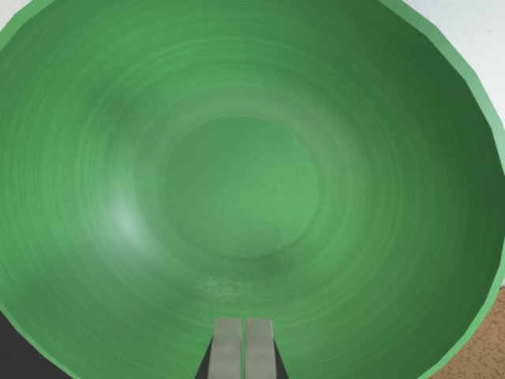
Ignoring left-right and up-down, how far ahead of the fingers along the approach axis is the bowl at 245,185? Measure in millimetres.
around 81mm

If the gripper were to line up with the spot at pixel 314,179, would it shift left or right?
right

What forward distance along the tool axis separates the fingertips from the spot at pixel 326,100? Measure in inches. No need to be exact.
around 2in

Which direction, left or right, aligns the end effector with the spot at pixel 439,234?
right

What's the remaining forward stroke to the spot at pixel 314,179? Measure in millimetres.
around 77mm

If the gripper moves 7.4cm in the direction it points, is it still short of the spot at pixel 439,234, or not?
no

